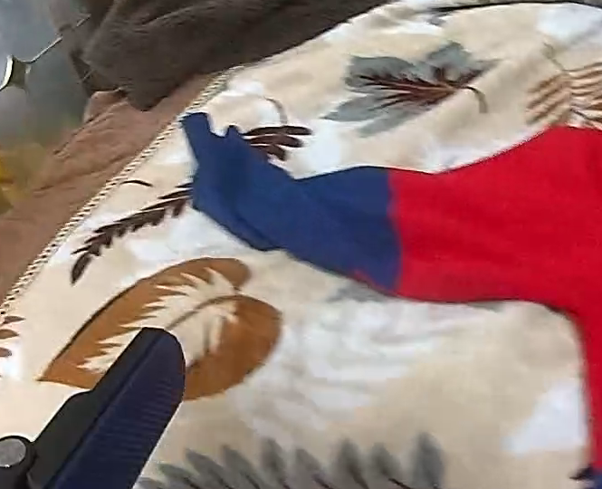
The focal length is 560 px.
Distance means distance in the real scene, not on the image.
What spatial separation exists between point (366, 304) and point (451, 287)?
0.172ft

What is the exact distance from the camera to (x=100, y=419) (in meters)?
0.087

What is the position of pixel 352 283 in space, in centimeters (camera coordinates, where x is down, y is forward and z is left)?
(2.5, 34.9, -3.2)

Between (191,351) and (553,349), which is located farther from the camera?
(191,351)

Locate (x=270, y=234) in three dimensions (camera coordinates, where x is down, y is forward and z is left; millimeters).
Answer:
(-7, 373, 21)

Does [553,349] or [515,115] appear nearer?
[553,349]

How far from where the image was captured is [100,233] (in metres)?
0.429

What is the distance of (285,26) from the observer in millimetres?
558

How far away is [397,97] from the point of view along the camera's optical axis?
47.5cm

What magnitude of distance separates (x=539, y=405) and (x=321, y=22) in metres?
0.447

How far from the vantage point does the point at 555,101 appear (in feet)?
1.398

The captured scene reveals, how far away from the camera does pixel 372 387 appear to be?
0.290 metres

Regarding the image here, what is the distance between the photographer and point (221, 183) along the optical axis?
0.404m

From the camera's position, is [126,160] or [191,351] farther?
[126,160]

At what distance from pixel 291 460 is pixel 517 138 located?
11.53 inches

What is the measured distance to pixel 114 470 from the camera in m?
0.089

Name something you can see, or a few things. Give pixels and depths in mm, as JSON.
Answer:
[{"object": "leaf-print blanket", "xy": [302, 392], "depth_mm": 303}]

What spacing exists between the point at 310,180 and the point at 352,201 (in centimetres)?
4.3
